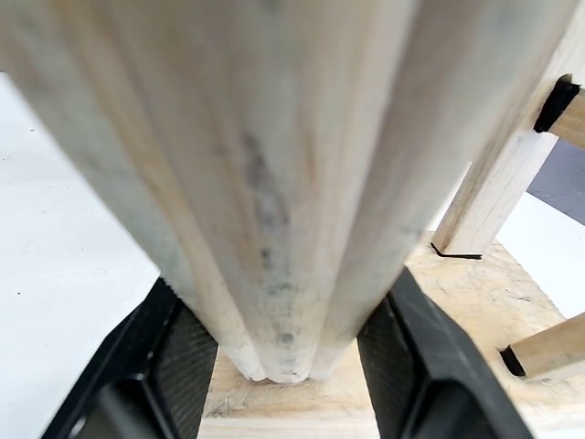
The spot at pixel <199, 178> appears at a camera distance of 4 cm.
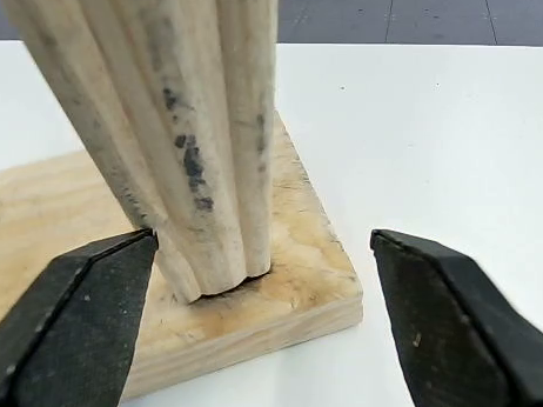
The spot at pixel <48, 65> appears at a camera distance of 7 cm.
